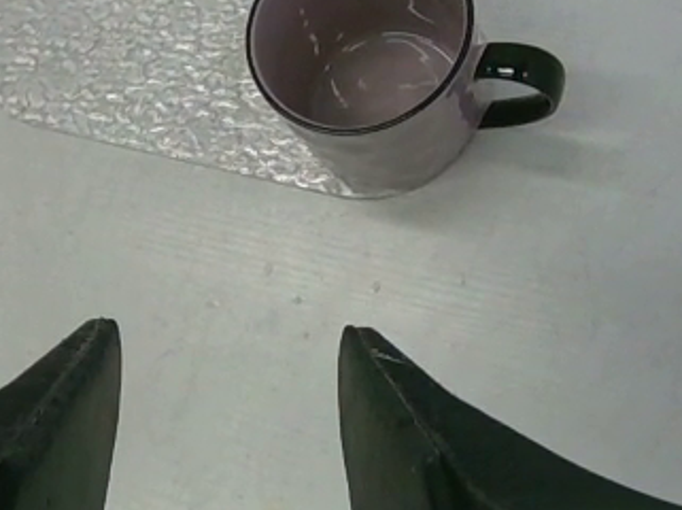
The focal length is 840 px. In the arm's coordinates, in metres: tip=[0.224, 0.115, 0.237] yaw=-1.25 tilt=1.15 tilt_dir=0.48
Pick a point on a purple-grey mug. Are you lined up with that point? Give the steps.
Purple-grey mug: at (370, 56)
Going straight down, the gripper lands at: (408, 406)
Offset right in the image ≈ -0.008 m
Offset up in the image ≈ 0.163 m
Image right, in the arm's axes = (cos(yaw), sin(yaw)) = (cos(-1.25), sin(-1.25)) = (0.315, -0.949)
Image up, in the arm's axes = (-sin(yaw), cos(yaw)) = (0.949, 0.315)
Move = offset right × image right + offset up × image up = -0.008 × (0.315, -0.949) + 0.163 × (0.949, 0.315) = (0.152, 0.059) m
Target = tip + move = (0.224, 0.115) + (0.152, 0.059) = (0.376, 0.174) m
Length of the move = √(0.152² + 0.059²) = 0.163 m
Lined up (within 0.02 m)? 0.163 ≥ 0.02, so no
